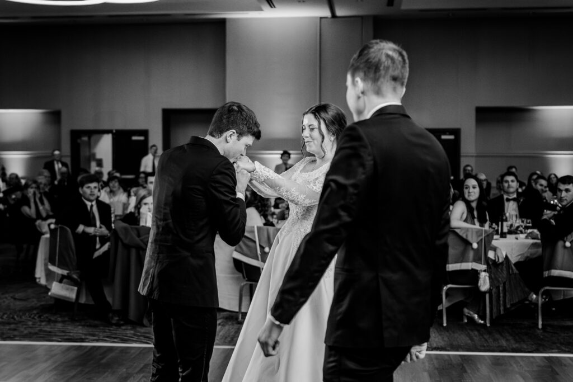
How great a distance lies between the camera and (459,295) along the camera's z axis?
18.1ft

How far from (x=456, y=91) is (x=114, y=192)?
23.4 feet

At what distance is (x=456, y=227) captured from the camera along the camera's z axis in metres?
5.53

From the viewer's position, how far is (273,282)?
3129mm

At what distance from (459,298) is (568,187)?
1.28m

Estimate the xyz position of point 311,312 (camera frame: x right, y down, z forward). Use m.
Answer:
(0.12, 0.56, 2.98)

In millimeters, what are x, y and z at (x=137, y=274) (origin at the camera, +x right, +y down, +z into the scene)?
(-1188, 671, 5164)

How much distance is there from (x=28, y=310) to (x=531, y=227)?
5074mm

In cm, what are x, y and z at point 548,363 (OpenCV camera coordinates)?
(170, 112, 418)

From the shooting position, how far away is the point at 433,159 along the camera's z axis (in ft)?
5.63

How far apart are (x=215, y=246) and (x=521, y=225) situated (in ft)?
9.74

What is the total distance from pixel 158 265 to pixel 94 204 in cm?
356

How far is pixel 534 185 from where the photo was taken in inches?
380

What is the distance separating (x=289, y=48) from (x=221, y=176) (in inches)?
385

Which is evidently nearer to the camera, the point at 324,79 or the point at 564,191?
the point at 564,191

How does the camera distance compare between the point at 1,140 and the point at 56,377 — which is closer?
the point at 56,377

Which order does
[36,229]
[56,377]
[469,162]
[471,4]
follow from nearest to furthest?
1. [56,377]
2. [36,229]
3. [471,4]
4. [469,162]

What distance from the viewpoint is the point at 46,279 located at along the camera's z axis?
586 centimetres

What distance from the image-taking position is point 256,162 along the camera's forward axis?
3080 millimetres

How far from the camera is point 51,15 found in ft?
36.9

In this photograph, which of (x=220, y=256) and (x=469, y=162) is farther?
(x=469, y=162)

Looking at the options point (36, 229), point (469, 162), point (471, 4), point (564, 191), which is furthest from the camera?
point (469, 162)

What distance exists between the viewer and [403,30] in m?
12.7
